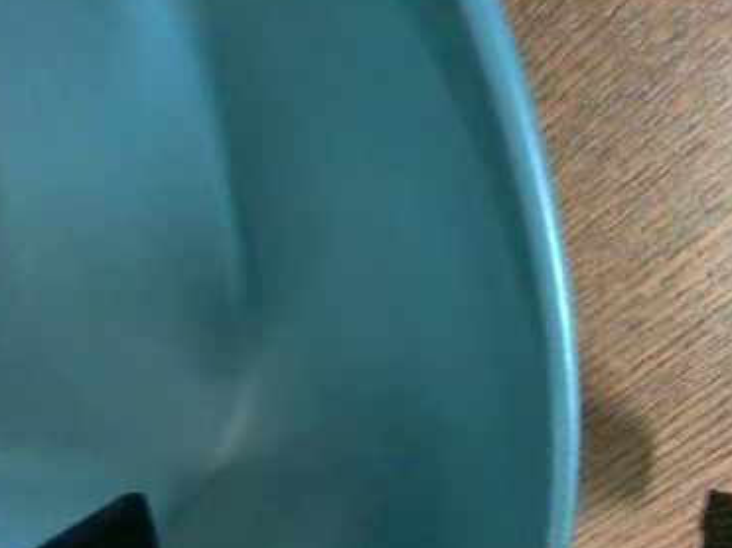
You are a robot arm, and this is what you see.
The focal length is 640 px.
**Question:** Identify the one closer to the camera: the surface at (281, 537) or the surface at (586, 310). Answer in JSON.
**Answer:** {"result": "surface at (586, 310)"}

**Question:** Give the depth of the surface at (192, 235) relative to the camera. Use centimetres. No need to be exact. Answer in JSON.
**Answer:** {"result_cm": 10}

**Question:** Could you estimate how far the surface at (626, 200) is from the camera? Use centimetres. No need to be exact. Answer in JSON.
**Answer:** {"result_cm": 8}

